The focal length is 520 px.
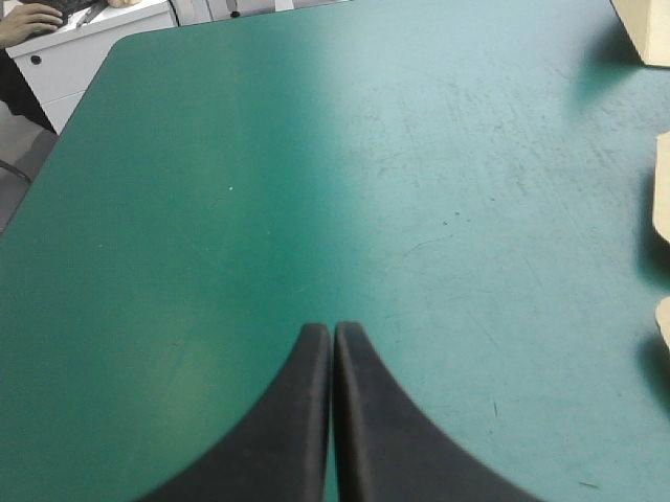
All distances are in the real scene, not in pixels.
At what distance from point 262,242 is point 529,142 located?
0.230 metres

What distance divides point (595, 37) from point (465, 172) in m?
0.260

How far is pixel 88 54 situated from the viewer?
1471 mm

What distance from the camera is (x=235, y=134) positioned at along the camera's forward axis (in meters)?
0.491

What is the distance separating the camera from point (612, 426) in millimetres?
254

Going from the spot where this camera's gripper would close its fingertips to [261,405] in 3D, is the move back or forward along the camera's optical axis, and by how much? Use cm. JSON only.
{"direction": "back", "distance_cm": 3.8}

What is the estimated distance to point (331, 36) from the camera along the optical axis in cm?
62.0

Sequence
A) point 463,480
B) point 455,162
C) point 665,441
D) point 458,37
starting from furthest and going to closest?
point 458,37, point 455,162, point 665,441, point 463,480

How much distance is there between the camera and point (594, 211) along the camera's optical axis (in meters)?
0.358

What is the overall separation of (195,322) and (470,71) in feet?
1.194

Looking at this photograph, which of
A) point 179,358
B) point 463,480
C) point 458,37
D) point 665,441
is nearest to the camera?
point 463,480

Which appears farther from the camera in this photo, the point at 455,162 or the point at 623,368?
the point at 455,162

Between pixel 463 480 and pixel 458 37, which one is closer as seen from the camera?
pixel 463 480

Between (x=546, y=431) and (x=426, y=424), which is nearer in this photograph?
(x=426, y=424)

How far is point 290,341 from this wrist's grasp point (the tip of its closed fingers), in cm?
19.8

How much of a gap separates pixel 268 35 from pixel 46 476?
1.737 ft

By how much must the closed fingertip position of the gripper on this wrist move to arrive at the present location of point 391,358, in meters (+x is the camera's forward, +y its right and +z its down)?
(0.175, 0.033, 0.044)

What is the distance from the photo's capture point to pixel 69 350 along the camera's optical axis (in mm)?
330

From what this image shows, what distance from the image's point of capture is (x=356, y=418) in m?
0.078

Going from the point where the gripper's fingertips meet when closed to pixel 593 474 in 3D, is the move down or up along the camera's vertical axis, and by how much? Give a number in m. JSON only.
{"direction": "down", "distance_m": 0.083}

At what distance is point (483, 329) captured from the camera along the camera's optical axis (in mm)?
301

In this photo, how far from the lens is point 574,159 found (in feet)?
1.314

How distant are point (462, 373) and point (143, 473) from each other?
0.174m

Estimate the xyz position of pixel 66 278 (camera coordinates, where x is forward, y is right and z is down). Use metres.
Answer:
(0.378, -0.191, 0.039)

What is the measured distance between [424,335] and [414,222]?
0.096 meters

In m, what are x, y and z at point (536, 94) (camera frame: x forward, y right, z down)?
(0.473, 0.186, -0.119)

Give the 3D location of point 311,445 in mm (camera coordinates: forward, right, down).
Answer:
(70, -3, 30)
